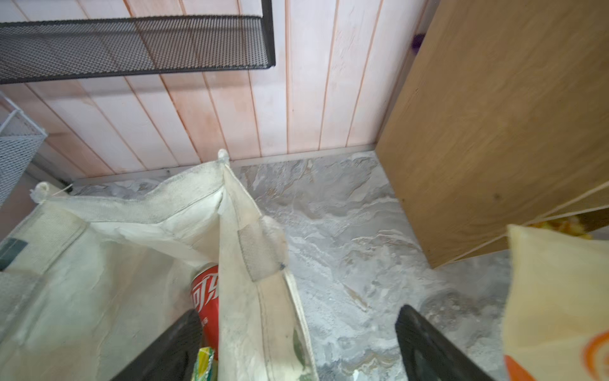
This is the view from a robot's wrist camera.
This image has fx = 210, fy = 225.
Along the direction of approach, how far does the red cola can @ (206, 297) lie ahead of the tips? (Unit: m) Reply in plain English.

The forward distance from the fingertips along the gripper's pointing direction to the red cola can @ (206, 297) is 0.123 metres.

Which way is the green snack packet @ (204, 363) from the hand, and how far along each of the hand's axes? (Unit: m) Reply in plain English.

The hand-frame displacement from the fingertips to the green snack packet @ (204, 363) is 0.080 metres left, 0.115 metres down and 0.044 metres forward.

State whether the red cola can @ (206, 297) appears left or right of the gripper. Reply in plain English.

To grasp the red cola can @ (206, 297), the jaws have to slide left.

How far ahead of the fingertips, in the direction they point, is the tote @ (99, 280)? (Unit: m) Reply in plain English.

Counting only the direction the gripper points, the tote @ (99, 280) is ahead of the jaw tips by 0.069 metres.

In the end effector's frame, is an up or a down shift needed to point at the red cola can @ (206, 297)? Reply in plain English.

For pointing at the red cola can @ (206, 297), the required vertical shift in gripper coordinates is down.

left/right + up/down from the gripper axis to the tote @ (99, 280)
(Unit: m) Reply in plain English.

To center the tote @ (99, 280) on the tool axis, the gripper moves 0.162 metres left and 0.048 metres down.

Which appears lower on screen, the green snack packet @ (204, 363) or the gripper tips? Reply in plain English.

In the photo, the green snack packet @ (204, 363) appears lower than the gripper tips.

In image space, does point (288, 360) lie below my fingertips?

Yes.

